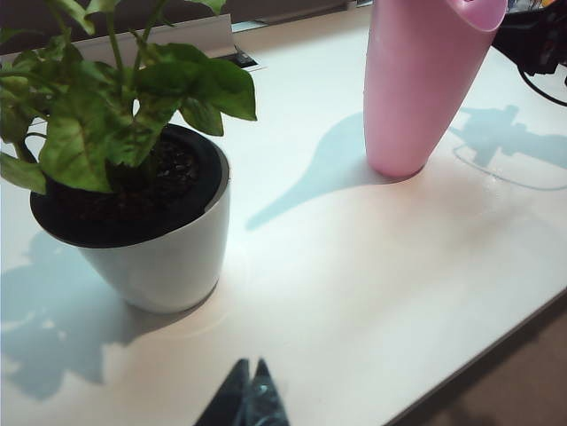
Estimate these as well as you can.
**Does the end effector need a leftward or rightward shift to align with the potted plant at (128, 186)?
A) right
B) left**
B

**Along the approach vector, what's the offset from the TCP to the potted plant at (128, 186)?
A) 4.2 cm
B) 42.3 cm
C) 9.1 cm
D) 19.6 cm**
D

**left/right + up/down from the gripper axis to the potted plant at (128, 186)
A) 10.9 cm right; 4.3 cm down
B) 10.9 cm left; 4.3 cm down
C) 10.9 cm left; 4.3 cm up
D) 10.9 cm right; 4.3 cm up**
B

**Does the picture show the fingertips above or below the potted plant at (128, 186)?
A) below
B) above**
A

